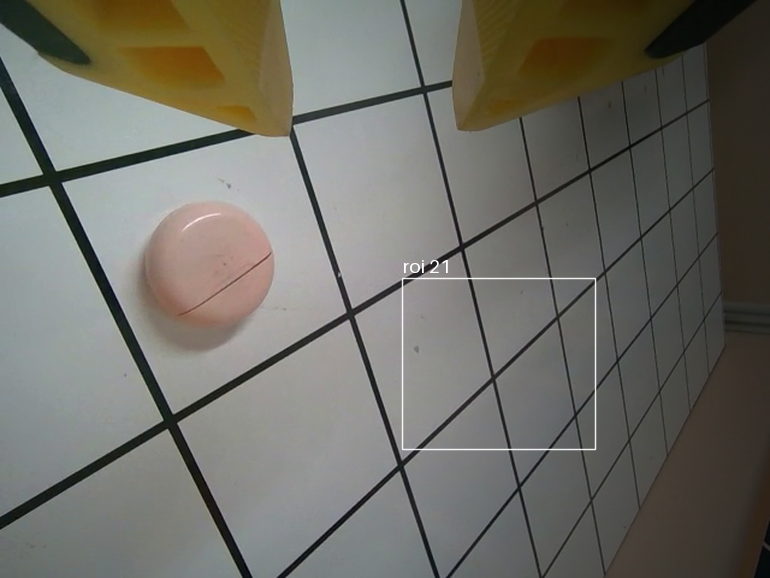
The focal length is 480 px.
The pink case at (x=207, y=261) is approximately 4.9 cm in width.
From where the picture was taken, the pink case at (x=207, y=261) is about 17.7 cm away.
